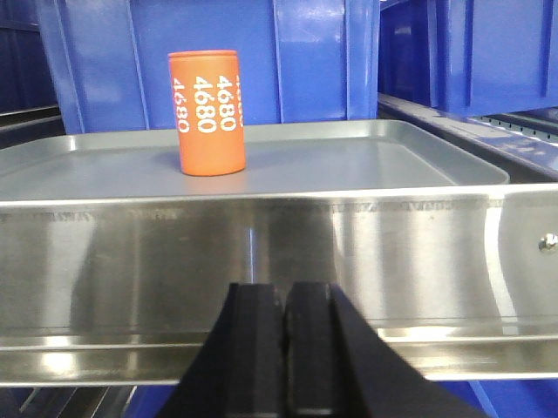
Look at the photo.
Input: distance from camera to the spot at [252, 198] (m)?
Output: 0.18
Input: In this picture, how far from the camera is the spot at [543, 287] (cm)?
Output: 19
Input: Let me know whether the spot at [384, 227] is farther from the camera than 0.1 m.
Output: yes
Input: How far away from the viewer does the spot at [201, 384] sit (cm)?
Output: 8
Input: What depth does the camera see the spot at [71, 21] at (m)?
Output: 0.42
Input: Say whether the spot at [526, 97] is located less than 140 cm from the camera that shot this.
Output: yes
